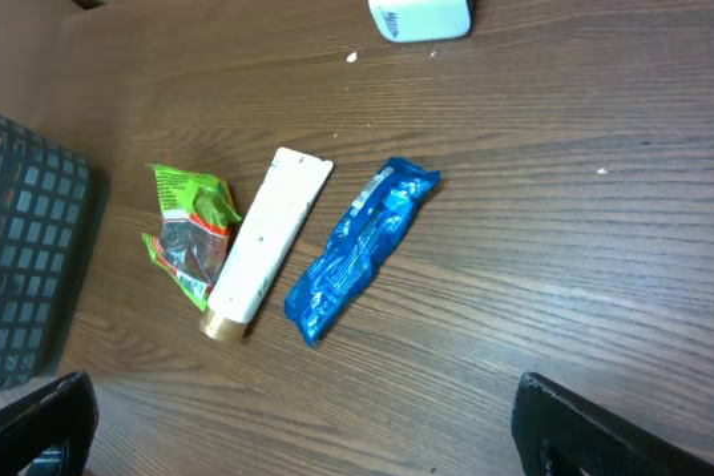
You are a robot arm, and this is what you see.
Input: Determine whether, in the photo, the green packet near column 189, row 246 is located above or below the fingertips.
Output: above
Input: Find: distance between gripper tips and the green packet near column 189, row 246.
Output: 41.5 cm
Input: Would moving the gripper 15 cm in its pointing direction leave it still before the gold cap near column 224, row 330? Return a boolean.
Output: true
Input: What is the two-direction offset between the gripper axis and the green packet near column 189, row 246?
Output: left 13.0 cm, down 14.2 cm
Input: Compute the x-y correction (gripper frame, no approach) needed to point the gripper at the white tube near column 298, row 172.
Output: left 0.6 cm, down 5.6 cm
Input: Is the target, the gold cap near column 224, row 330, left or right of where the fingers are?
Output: left
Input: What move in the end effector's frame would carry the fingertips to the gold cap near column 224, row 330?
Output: left 8.1 cm, down 19.7 cm, forward 28.7 cm
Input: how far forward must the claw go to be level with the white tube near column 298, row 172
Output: 37.3 cm
